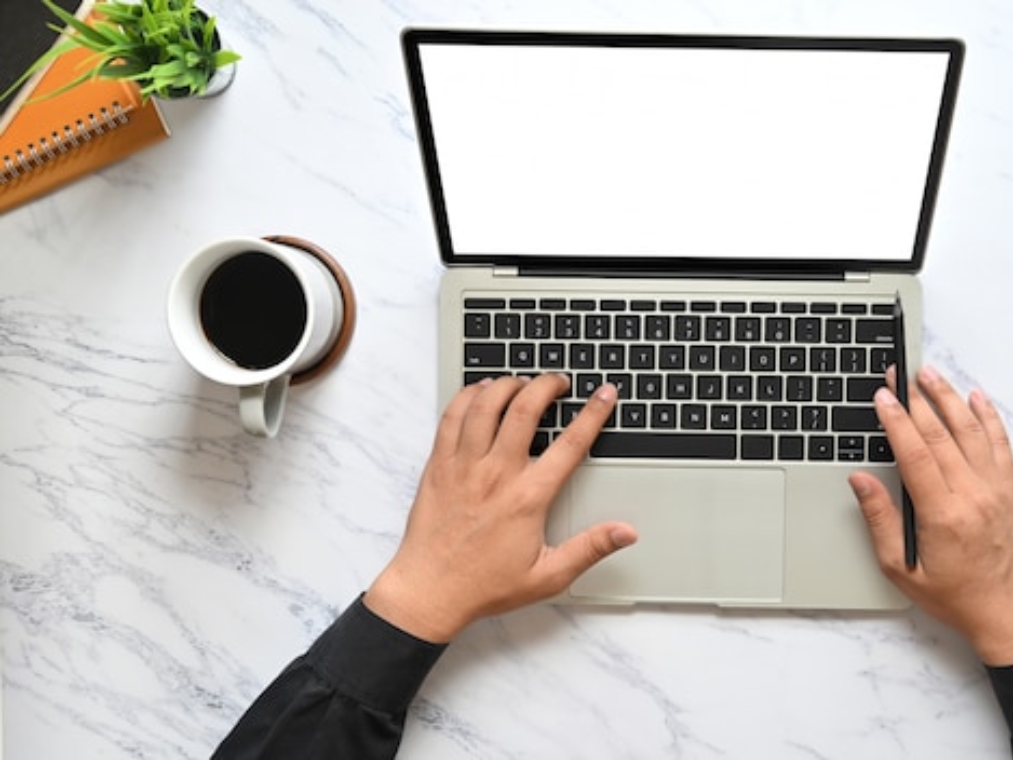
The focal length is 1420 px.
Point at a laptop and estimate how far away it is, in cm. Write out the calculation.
Location: (692, 279)
Endpoints: (597, 33), (813, 607)
Span in the image = sqrt((813 - 597)**2 + (607 - 33)**2) = 613 px
Real span ~ 37.9 cm
Distance = focal length * real span / span in the image = 1420 * 37.9 / 613 = 87.8 cm
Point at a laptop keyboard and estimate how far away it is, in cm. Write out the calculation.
Location: (700, 374)
Endpoints: (463, 344), (873, 391)
Span in the image = sqrt((873 - 463)**2 + (391 - 344)**2) = 413 px
Real span ~ 25.6 cm
Distance = focal length * real span / span in the image = 1420 * 25.6 / 413 = 88.0 cm
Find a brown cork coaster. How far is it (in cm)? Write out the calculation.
Location: (346, 307)
Endpoints: (312, 242), (331, 368)
Span in the image = sqrt((331 - 312)**2 + (368 - 242)**2) = 127 px
Real span ~ 8.1 cm
Distance = focal length * real span / span in the image = 1420 * 8.1 / 127 = 90.6 cm
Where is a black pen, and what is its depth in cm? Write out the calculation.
Location: (908, 406)
Endpoints: (897, 292), (912, 568)
Span in the image = sqrt((912 - 897)**2 + (568 - 292)**2) = 276 px
Real span ~ 16.9 cm
Distance = focal length * real span / span in the image = 1420 * 16.9 / 276 = 86.9 cm
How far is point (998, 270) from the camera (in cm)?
91.1
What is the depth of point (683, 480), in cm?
88.7
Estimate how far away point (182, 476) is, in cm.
92.2
